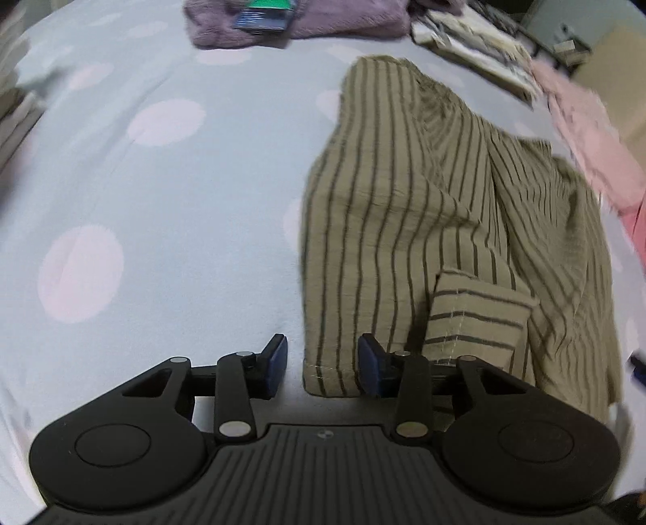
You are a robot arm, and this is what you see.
**Please give distance of point (546, 171) from point (180, 164). (in inches)**
around 15.6 inches

**i need the depth for point (142, 394)
(in inches)**
around 2.8 inches

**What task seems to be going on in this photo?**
The gripper seems to be folding or handling a piece of clothing.

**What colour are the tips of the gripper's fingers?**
The tips of the gripper's fingers are dark blue.

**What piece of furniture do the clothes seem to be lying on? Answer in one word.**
Bed

